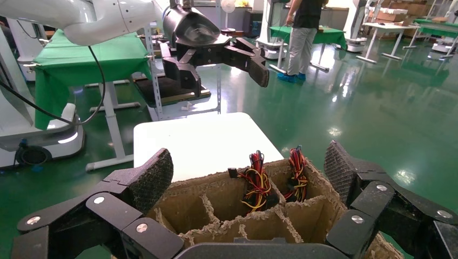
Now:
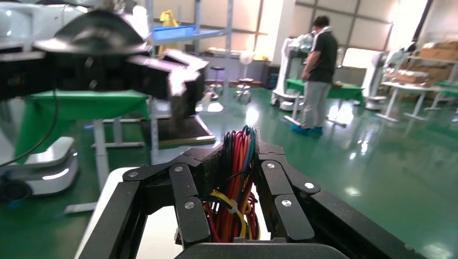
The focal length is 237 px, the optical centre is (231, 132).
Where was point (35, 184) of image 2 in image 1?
[52, 149]
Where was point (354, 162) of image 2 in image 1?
[335, 104]
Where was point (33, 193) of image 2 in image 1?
[52, 156]
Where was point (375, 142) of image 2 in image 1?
[355, 84]
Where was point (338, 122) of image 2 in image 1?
[322, 67]
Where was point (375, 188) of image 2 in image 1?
[353, 124]
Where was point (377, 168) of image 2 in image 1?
[356, 107]
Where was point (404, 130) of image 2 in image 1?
[382, 70]
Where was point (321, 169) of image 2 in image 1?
[307, 113]
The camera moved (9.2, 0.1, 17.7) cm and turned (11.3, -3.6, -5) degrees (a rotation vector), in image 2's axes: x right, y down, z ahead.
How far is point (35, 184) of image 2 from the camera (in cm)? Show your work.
Same point in image 1: (52, 149)
Lens distortion: small
Without the rotation = (52, 149) rotated by (-11.3, 3.6, 5) degrees = (67, 180)
Parallax in x = 67 − 35 = 32 px
Pixels from centre = 67 − 231 = -164 px
Depth = (focal length × move right − pixels from centre × move ahead) / parallax = (237 × 9.2 − (-164) × 17.7) / 32 = (2180.4 − (-2902.8)) / 32 = 5083.2 / 32 = 158.8 cm
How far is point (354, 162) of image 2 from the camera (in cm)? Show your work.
Same point in image 1: (335, 104)
Lens distortion: small
Without the rotation = (335, 104) rotated by (-11.3, 3.6, 5) degrees = (353, 161)
Parallax in x = 353 − 354 = -1 px, too small to triangulate
Estimated depth ≈ 279.1 cm
